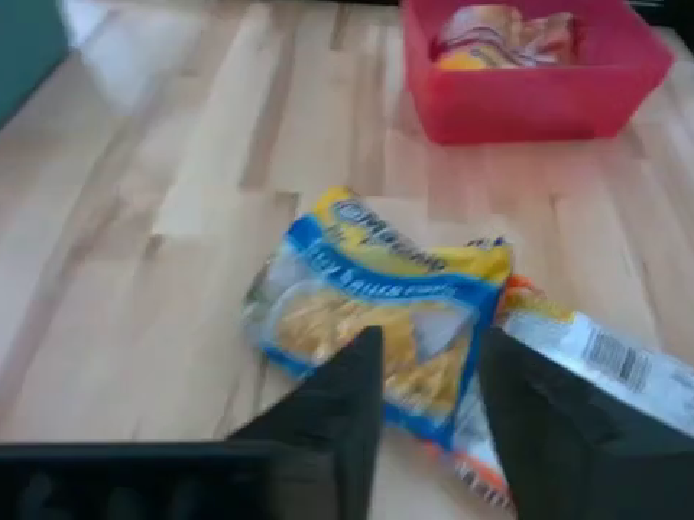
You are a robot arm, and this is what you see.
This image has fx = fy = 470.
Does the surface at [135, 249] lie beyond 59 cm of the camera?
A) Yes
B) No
B
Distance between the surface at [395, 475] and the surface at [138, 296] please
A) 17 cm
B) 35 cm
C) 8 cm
A
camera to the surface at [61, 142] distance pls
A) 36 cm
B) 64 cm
A
